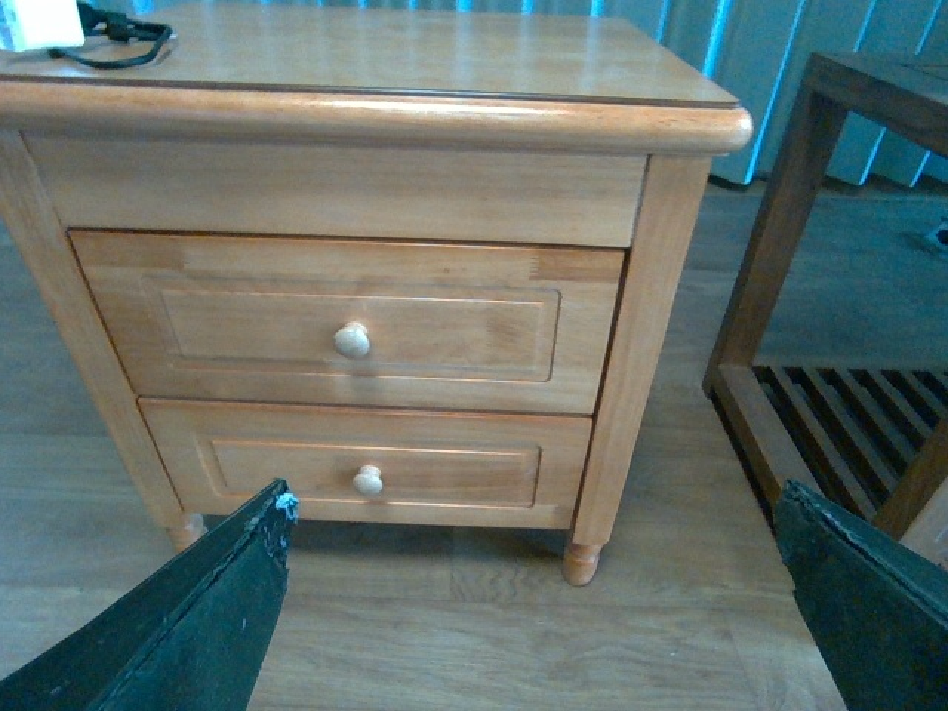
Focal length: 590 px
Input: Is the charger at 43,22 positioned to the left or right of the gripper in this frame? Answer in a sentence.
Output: I'm going with left.
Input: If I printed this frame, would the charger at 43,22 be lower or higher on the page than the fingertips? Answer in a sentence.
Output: In the frame, the charger at 43,22 appears higher than the fingertips.
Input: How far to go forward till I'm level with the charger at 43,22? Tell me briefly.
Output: About 0.327m.
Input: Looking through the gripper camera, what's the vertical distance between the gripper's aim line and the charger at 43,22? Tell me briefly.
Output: Just 0.070m up.
